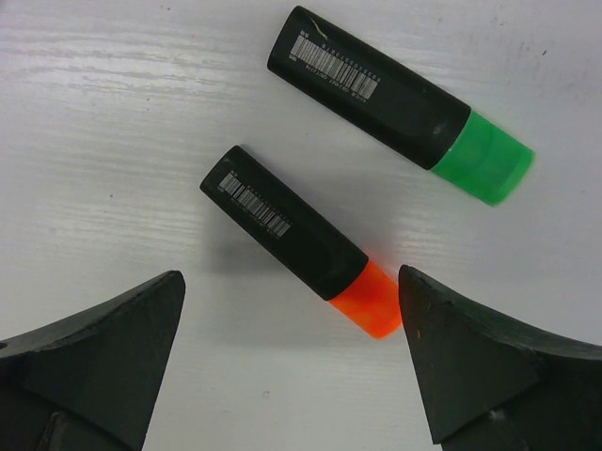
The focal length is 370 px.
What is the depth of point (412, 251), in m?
0.172
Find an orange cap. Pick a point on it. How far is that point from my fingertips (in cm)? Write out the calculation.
Where the fingertips would meet: at (289, 276), depth ≈ 14.9 cm
Orange cap: at (369, 301), depth ≈ 15.9 cm
Ahead = object depth - fingertip depth = 15.9 - 14.9 = 1.0 cm
Right of the fingertips ≈ 3.4 cm
Down from the fingertips ≈ 1.2 cm
Straight-line distance = sqrt(ahead^2 + right^2 + down^2) = sqrt(1.0^2 + 3.4^2 + 1.2^2) = 3.7 cm
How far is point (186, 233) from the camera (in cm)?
16.7
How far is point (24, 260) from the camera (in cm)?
17.2
